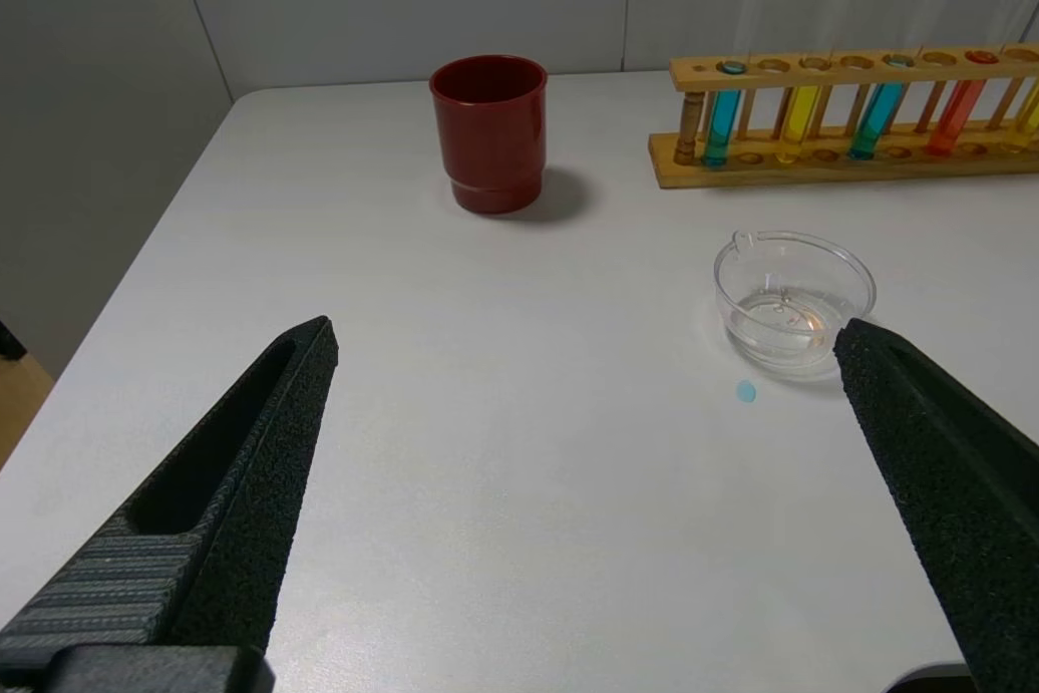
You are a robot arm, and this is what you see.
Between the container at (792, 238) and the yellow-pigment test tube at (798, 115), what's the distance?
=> 14.4 centimeters
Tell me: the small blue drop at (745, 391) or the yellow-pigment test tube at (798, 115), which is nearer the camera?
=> The small blue drop
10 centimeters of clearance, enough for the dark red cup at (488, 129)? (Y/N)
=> Y
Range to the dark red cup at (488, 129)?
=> 43.2 centimeters
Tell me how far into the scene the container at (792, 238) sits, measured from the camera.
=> 40.4 centimeters
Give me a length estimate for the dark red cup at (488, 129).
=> 11.7 centimeters
